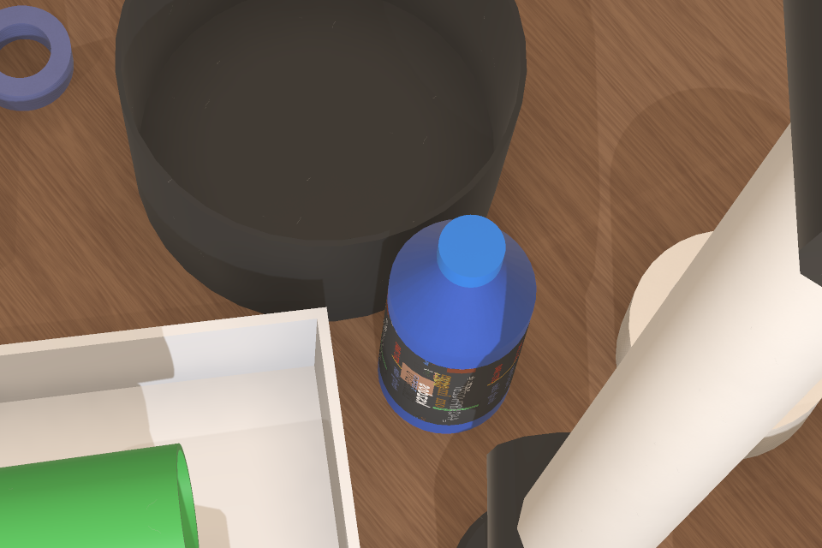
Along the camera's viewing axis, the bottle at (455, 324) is 107.8 cm out.
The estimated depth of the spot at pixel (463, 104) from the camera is 126.5 cm.
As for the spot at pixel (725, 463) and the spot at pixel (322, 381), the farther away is the spot at pixel (322, 381).
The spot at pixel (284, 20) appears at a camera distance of 127.6 cm.
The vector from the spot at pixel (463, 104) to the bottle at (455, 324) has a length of 21.9 cm.
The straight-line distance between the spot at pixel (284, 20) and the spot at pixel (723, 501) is 34.8 cm.
